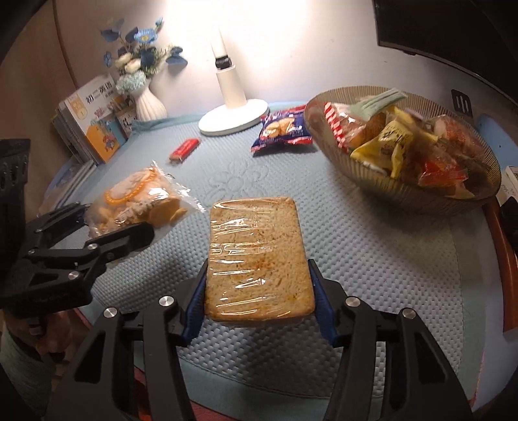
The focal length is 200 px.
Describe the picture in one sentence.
Black gripper jaws hold a plastic-wrapped, biscuit-like snack above a table with a textured cloth, a bowl of packaged snacks, a vase of flowers and some books.

Find the distance between the wrapped toast seen at <257, 256> and the camera.
10.1 cm

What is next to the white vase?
Some books are next to the white vase.

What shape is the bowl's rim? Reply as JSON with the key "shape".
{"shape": "round"}

Can you estimate how wide the wrapped toast seen at <257, 256> actually is?
5.2 cm

